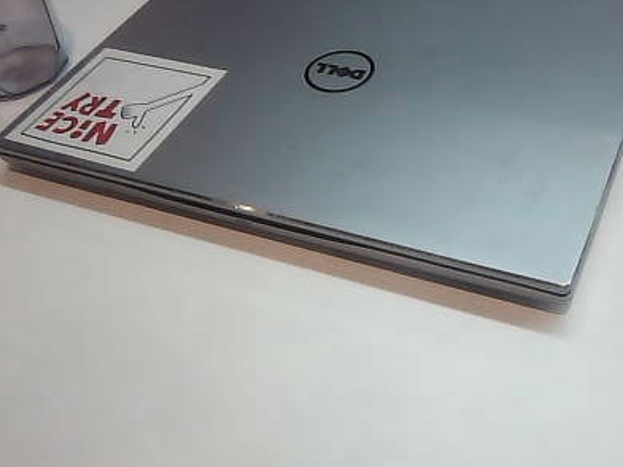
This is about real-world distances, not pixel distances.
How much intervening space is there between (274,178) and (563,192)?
0.458ft

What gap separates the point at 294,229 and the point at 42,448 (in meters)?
0.141

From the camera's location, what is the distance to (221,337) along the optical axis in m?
0.325

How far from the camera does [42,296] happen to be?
36.3cm

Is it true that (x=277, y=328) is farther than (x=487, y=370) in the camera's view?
Yes

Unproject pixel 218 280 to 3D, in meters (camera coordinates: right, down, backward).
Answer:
(-0.044, 0.023, -0.350)

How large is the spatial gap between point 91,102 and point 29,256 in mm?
102

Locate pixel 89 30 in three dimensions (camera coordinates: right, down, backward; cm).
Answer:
(-15.3, -14.1, -54.0)

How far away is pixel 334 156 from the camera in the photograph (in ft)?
1.206

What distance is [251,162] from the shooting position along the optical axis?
37.5 cm

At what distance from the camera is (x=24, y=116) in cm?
43.8

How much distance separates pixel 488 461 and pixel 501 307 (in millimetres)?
74

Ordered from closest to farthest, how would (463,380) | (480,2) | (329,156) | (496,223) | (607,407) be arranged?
1. (607,407)
2. (463,380)
3. (496,223)
4. (329,156)
5. (480,2)

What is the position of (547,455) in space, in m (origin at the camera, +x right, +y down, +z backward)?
(0.087, 0.082, -0.257)

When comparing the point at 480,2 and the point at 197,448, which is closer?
the point at 197,448

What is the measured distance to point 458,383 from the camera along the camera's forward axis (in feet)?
0.936

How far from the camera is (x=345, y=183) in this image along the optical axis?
352 mm

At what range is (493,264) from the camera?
30.0 cm

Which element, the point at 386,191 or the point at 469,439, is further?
the point at 386,191

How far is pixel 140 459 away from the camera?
0.289 meters

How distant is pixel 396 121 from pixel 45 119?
0.654 feet

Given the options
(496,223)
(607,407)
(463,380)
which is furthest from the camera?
(496,223)

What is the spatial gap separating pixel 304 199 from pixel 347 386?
9.8 cm
